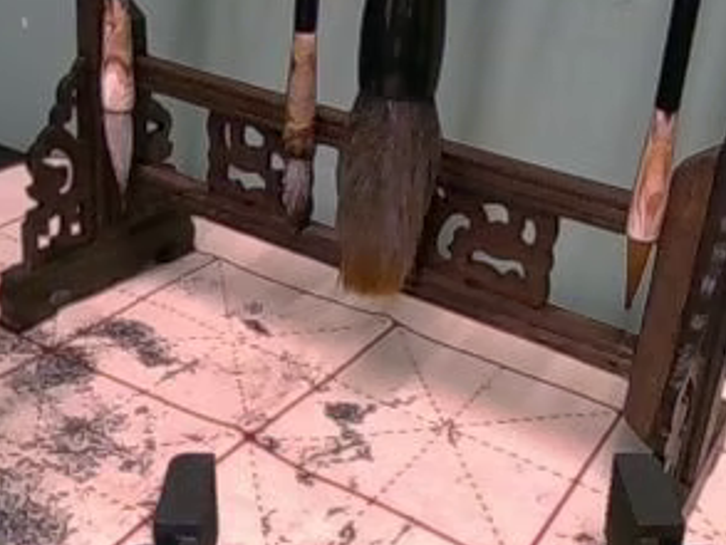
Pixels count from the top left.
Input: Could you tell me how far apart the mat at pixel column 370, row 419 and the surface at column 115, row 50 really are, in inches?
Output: Around 6.5 inches
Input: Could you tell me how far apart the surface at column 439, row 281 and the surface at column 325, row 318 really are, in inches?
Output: Around 4.0 inches
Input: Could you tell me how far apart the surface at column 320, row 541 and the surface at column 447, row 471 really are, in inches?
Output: Around 2.1 inches
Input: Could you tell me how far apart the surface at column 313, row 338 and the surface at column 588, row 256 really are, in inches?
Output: Around 4.7 inches
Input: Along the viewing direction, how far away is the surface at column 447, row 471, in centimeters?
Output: Around 33.6 centimeters
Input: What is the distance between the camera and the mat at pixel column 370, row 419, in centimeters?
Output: Around 35.9 centimeters
